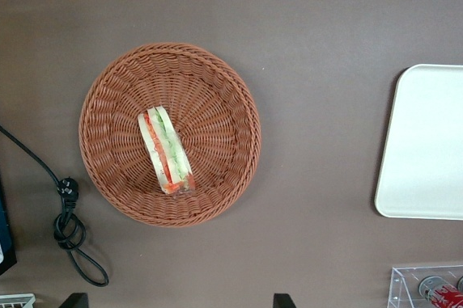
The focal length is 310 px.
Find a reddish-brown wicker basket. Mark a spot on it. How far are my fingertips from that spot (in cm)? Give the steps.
Where the fingertips would meet: pixel (183, 298), depth ≈ 16.3 cm
Reddish-brown wicker basket: pixel (221, 121), depth ≈ 53.2 cm
Forward = object depth − fingertip depth = 53.2 − 16.3 = 36.9 cm
Right of the fingertips ≈ 3.7 cm
Down from the fingertips ≈ -18.2 cm
Straight-line distance = √(forward² + right² + down²) = √(36.9² + 3.7² + (-18.2)²) = 41.3 cm
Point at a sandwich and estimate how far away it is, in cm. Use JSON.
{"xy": [166, 150], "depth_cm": 47.1}
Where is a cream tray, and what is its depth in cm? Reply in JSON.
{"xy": [423, 141], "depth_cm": 54.8}
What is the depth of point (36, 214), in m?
0.599
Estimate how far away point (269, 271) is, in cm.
62.6
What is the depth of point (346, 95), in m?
0.532
